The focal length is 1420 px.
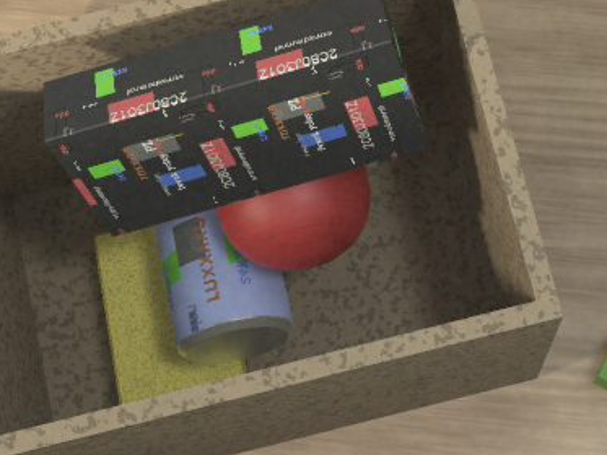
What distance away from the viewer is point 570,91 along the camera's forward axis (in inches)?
34.95

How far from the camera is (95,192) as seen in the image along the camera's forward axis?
695mm

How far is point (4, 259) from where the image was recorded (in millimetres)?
852

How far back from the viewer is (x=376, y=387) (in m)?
0.72

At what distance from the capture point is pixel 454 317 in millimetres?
859

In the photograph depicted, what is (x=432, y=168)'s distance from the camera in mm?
883

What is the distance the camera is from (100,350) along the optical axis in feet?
2.88

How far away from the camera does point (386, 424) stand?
0.85 m
